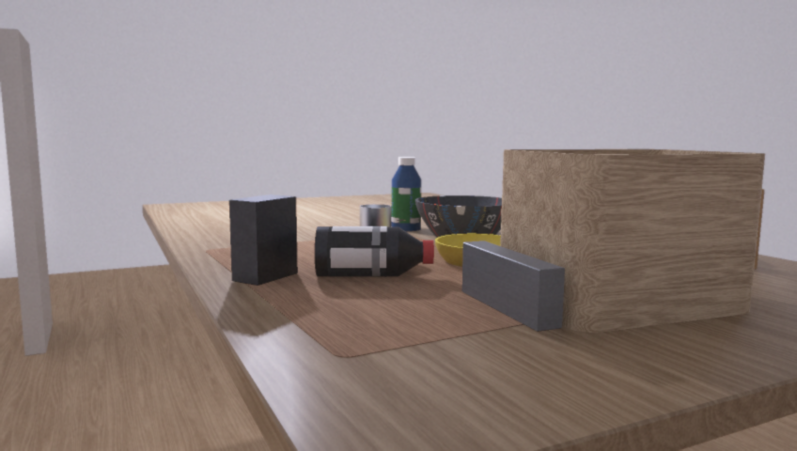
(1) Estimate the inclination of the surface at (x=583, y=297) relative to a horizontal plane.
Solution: 90 degrees
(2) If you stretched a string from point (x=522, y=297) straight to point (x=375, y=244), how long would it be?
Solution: 21 centimetres
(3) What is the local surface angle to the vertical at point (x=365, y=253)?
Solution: 8 degrees
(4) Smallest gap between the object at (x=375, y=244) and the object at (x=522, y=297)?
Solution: 7 centimetres
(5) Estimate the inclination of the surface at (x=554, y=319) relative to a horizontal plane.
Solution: 90 degrees
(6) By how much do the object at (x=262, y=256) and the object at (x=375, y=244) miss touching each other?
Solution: 3 centimetres
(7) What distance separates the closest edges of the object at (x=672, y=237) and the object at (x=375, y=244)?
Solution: 9 centimetres
